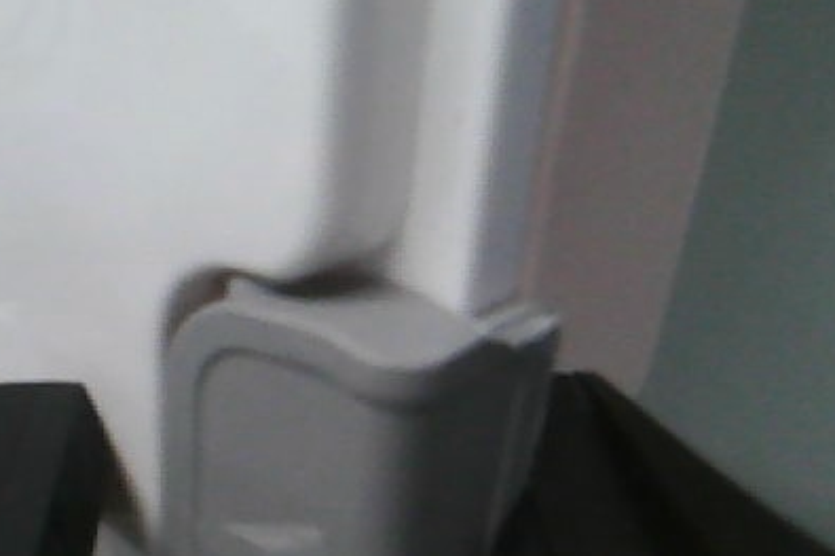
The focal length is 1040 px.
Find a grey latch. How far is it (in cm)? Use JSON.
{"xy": [335, 504], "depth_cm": 8.7}
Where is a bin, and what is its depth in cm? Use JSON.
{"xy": [60, 7], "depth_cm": 9.4}
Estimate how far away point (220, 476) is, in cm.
9.5
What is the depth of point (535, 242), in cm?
8.8
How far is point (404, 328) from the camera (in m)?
0.082
